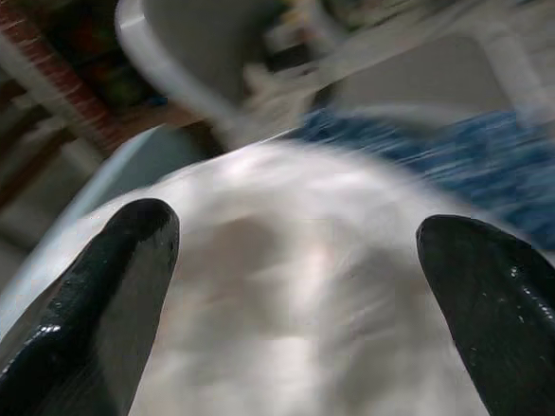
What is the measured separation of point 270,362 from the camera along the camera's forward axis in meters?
0.12

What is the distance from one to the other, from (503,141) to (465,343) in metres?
0.20

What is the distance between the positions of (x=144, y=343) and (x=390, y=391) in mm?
69

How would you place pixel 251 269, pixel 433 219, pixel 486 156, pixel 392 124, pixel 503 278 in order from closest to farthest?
pixel 503 278 → pixel 433 219 → pixel 251 269 → pixel 486 156 → pixel 392 124

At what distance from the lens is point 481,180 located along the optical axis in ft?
0.76

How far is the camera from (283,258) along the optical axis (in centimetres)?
13.5

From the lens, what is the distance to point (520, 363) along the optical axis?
0.07 m

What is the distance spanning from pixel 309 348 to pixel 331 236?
0.132 ft

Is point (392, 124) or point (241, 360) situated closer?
point (241, 360)

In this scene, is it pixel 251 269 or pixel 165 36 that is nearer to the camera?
pixel 251 269

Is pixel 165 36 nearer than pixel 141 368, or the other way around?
pixel 141 368

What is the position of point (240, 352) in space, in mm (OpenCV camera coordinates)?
(-12, 45, 118)

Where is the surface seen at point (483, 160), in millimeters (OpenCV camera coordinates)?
(130, -30, 241)

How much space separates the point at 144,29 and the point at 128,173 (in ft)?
0.66

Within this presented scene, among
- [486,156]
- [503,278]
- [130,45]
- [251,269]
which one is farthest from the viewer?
[130,45]

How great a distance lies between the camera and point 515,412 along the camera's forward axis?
6.7 cm

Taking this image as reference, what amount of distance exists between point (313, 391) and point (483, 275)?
60 millimetres

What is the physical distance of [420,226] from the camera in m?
0.10

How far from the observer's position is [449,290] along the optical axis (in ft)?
0.29

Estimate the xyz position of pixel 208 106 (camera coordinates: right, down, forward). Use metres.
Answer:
(-0.088, -0.127, 0.474)

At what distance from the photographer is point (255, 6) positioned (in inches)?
30.75

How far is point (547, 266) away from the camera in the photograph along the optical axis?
0.07m
